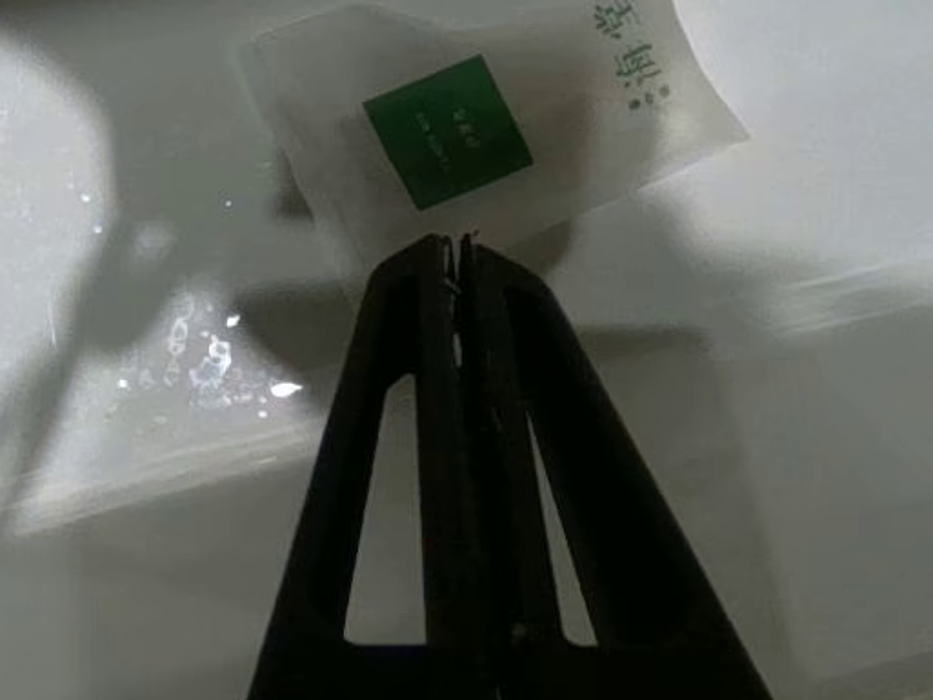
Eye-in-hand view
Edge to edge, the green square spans 2.7 centimetres.
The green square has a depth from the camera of 25.2 centimetres.
